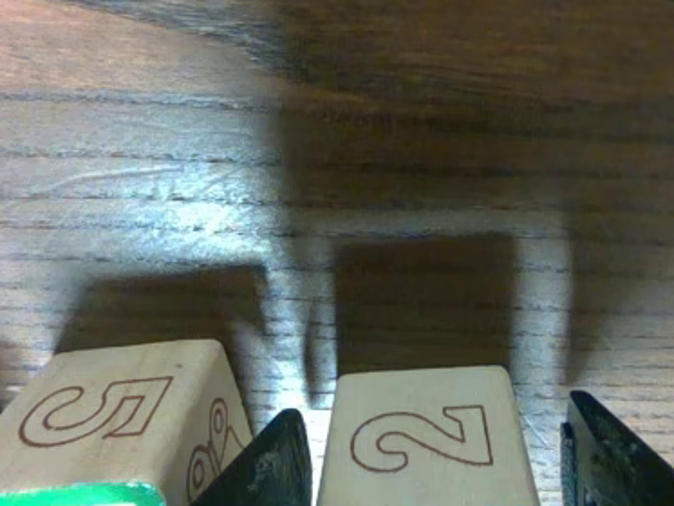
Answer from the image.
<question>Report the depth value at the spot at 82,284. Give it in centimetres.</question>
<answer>9.9 centimeters.</answer>
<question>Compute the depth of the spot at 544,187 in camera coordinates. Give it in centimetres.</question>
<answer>8.4 centimeters.</answer>
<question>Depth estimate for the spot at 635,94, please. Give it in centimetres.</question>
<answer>7.6 centimeters.</answer>
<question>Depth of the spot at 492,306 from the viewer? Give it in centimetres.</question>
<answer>9.3 centimeters.</answer>
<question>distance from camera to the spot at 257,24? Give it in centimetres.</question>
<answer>7.9 centimeters.</answer>
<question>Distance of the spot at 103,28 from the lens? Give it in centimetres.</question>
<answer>8.1 centimeters.</answer>
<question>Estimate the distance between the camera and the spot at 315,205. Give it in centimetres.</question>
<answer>8.9 centimeters.</answer>
